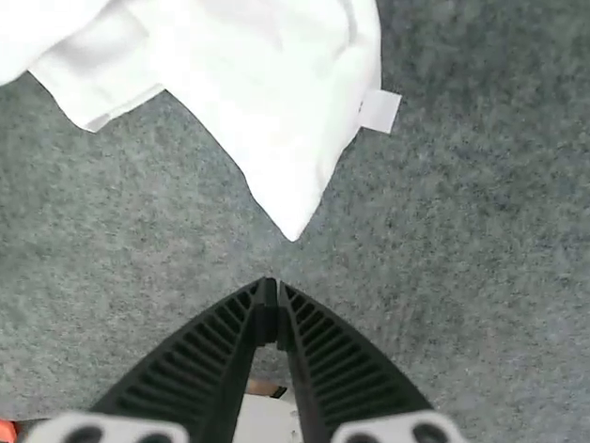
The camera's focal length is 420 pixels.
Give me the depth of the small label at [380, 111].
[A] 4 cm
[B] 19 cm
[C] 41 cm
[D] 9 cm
B
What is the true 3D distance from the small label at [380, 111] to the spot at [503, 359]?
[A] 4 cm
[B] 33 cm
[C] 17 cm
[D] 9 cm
C
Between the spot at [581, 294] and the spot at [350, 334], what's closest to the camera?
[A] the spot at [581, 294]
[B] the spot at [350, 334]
B
